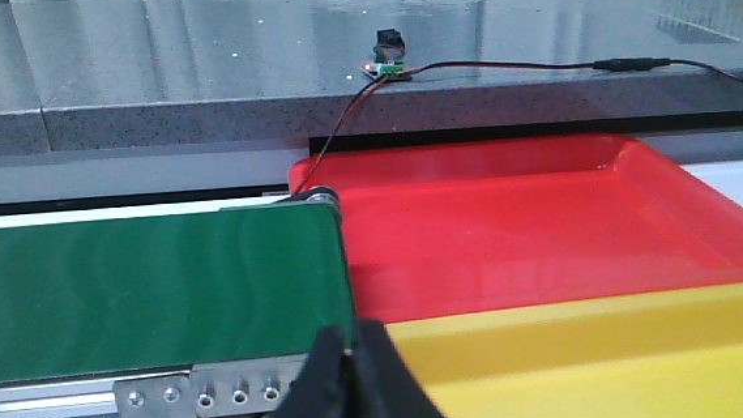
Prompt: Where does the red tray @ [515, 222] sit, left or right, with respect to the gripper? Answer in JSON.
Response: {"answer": "right"}

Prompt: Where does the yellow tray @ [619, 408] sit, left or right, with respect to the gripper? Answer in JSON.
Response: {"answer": "right"}

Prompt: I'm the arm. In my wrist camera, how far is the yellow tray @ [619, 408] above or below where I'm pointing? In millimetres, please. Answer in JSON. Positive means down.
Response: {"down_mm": 155}

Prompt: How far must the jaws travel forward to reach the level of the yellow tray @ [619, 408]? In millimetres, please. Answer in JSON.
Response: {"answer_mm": 187}

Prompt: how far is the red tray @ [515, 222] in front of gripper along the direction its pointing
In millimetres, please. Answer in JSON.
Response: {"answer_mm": 395}

